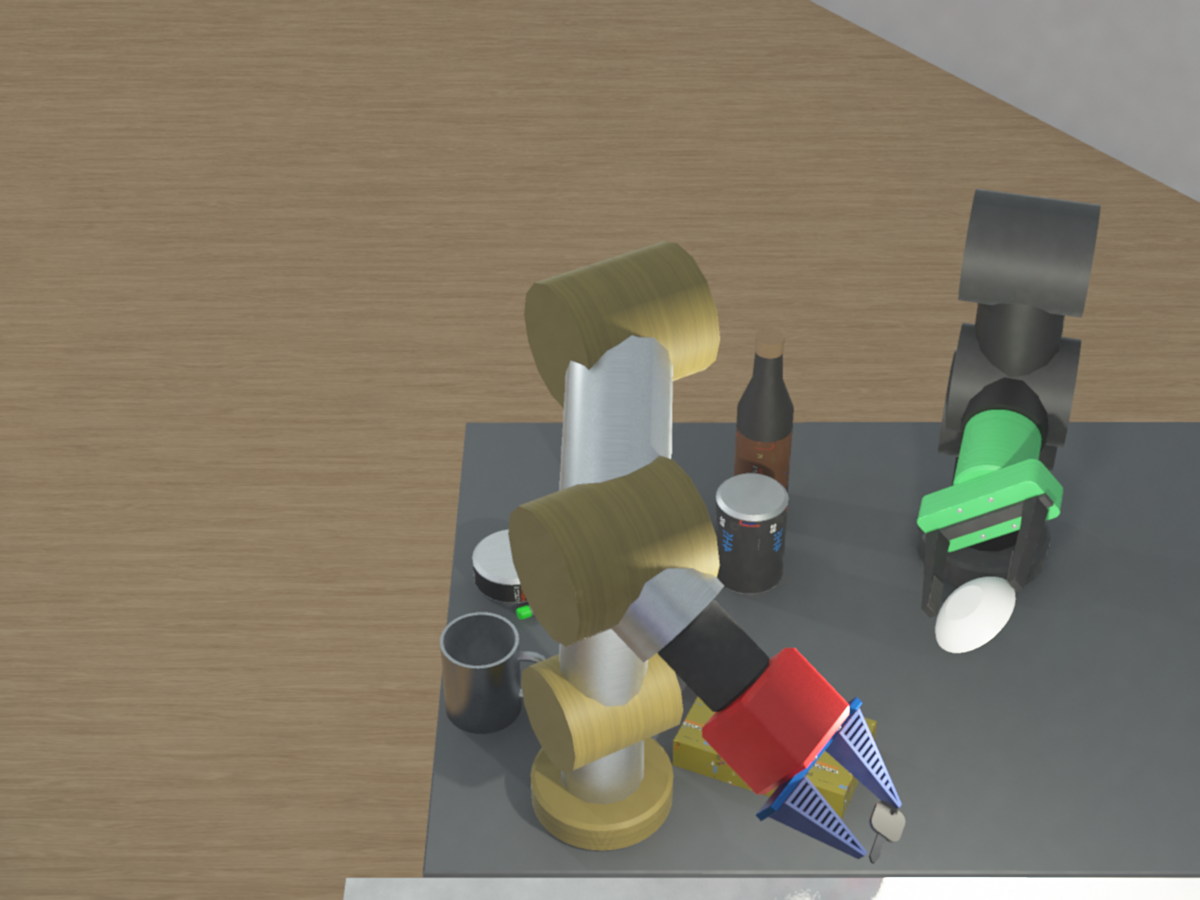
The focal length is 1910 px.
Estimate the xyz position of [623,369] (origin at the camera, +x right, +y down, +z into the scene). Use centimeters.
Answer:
(1.7, -5.7, 134.4)

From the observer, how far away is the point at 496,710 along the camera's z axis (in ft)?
6.017

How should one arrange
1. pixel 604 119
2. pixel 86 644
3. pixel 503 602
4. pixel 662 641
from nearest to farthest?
pixel 662 641 < pixel 503 602 < pixel 86 644 < pixel 604 119

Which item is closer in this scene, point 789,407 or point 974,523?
point 974,523

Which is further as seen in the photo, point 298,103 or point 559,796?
point 298,103

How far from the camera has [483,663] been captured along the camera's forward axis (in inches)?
74.46

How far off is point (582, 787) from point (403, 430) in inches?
78.96

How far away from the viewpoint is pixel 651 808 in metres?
1.732

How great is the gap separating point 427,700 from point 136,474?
824 mm

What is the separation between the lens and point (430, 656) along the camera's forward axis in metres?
3.199

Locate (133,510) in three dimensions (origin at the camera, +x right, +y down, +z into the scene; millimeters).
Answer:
(-853, 111, 3493)

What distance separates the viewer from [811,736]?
1.274 meters

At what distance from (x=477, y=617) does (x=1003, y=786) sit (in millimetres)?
524

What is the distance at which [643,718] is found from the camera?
5.478 feet

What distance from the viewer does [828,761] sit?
1773 mm

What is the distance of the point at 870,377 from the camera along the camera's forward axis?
12.445ft

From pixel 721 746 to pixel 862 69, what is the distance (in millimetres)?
3722
